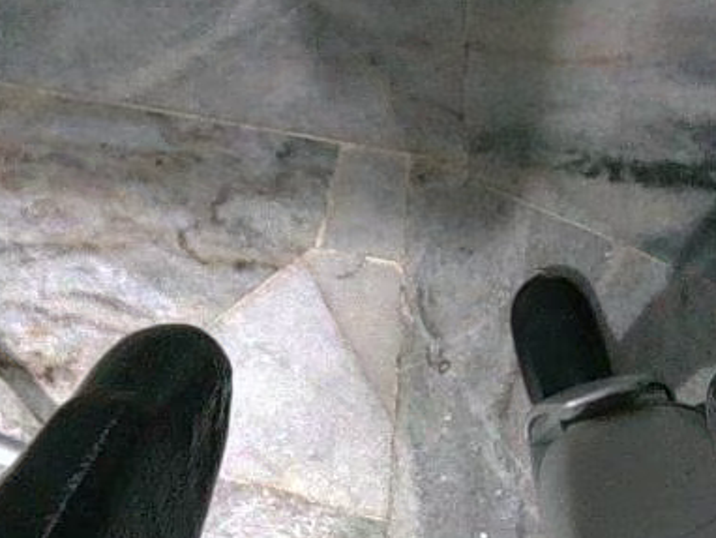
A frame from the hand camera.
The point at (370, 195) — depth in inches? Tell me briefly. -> 25.1 inches.
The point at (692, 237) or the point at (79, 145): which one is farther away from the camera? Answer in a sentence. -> The point at (79, 145), it's more distant.
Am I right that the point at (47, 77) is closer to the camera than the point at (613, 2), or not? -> Nope
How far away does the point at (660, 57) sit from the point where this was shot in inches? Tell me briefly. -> Depth: 23.0 inches.
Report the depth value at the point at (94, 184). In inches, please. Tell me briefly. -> About 27.4 inches from the camera.
